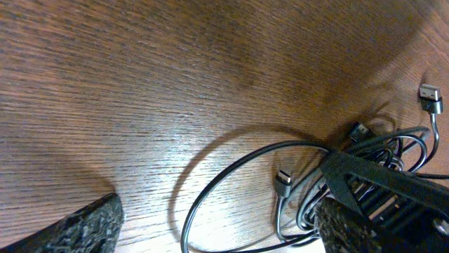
Query: From the fingertips, how far forward (along the gripper axis) is the plug near (431, 98) (metres)? Just the number.
Result: 0.121
Query: What vertical jog, in the gripper frame, puts the fingertips in line with the plug near (431, 98) (metres)? Just the number. Positive means down.
Result: -0.007
Query: How far do the fingertips need to slide left or right to match up with the plug near (431, 98) (metres)? Just the number. Use signs: + is right.
Result: 0.184
